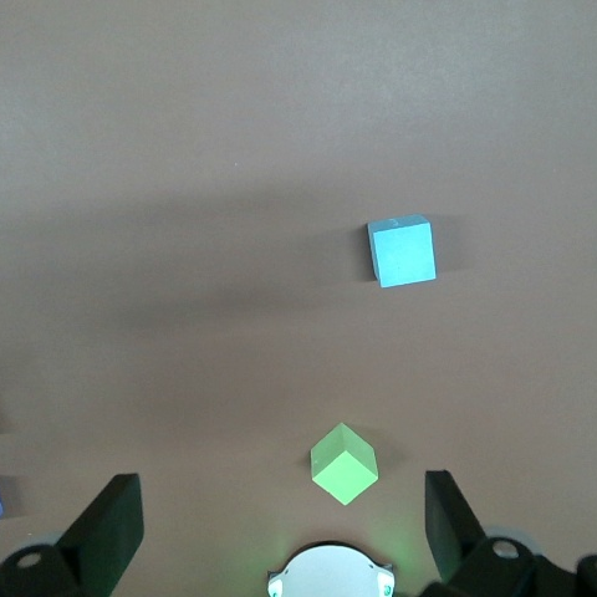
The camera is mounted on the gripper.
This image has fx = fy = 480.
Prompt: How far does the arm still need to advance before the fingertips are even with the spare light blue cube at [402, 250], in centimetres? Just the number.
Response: 34

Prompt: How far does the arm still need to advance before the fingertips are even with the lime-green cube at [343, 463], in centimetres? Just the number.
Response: 40

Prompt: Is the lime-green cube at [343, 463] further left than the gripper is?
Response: No

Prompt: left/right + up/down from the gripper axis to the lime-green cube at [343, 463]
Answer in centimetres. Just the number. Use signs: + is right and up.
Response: +5, -19

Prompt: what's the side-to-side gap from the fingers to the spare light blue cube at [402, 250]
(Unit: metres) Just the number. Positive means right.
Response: +0.10

